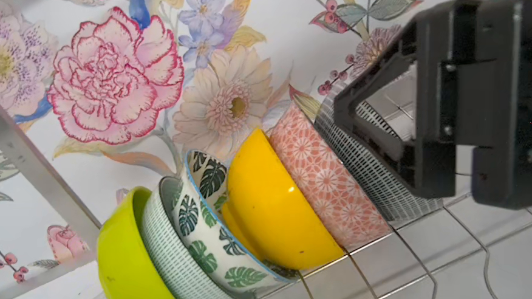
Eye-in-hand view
est. length of the coral-patterned bowl located at (354, 221) ... 4 inches
the lime-yellow bowl located at (139, 295) z-depth ... 11 inches
range to the coral-patterned bowl located at (354, 221) ... 11 inches
